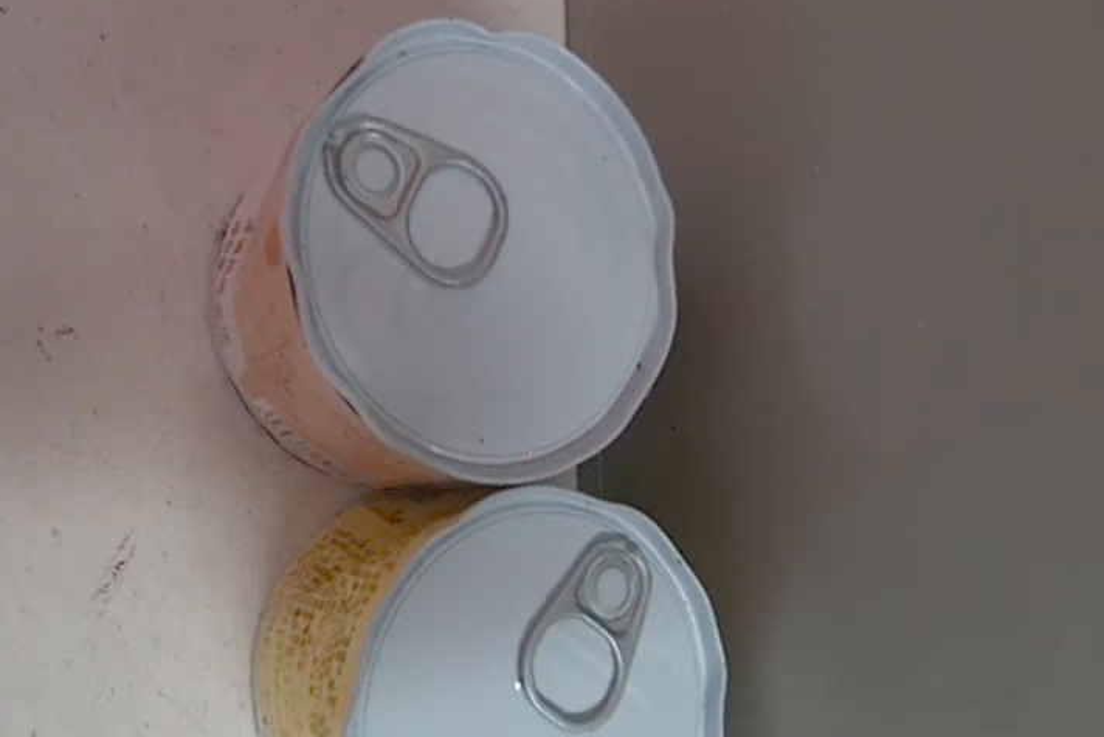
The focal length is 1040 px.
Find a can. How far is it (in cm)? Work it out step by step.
Pixel: (447, 300)
Opposite edges: (295, 140), (630, 417)
Span in pixels = √((630 − 295)² + (417 − 140)²) = 435 px
True span ≈ 7.3 cm
Distance from the camera = focal length × true span / span in pixels = 1040 × 7.3 / 435 = 17.5 cm
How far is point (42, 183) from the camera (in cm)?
20.4
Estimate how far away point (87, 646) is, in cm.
20.3
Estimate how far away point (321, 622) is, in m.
0.183
